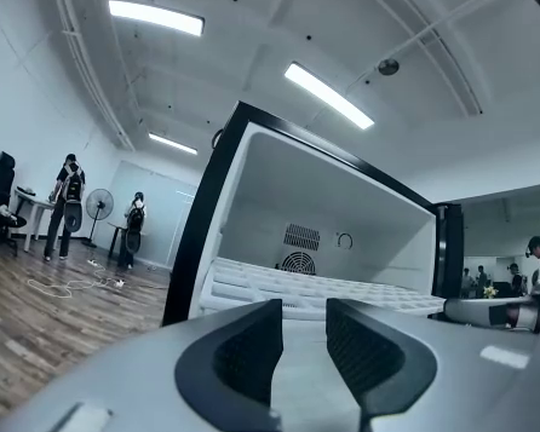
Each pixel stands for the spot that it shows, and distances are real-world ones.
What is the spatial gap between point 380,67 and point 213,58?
196.9 centimetres

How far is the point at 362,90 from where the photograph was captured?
5.846ft

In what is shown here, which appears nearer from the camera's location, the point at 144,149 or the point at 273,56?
the point at 273,56

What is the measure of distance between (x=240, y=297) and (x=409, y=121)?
9.698 ft

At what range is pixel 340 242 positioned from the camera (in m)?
0.42

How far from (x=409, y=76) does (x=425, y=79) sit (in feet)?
0.62

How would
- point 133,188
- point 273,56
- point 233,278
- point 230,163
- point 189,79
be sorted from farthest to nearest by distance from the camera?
1. point 133,188
2. point 189,79
3. point 273,56
4. point 230,163
5. point 233,278

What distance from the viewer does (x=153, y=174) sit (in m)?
3.79

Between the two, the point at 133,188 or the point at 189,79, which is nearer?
the point at 189,79

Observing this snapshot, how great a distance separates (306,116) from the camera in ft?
8.20

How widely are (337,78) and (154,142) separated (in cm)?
403.2

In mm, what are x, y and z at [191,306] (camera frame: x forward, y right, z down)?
(152, -72, 80)

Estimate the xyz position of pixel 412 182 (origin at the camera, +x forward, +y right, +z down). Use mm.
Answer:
(2020, 1934, -476)

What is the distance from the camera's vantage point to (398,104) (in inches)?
68.91

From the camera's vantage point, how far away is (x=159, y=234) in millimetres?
3691

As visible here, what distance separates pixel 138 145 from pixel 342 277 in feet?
16.19

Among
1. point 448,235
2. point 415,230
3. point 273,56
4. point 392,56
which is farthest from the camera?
point 273,56

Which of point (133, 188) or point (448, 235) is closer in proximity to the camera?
point (448, 235)

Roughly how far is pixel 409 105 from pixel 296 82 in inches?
61.94

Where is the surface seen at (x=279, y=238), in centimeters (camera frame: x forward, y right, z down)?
(38.4, 1.9, 4.9)

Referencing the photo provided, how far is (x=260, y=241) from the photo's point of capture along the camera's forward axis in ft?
1.22

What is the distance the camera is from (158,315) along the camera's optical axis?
2337mm

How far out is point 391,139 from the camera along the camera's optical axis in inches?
92.08
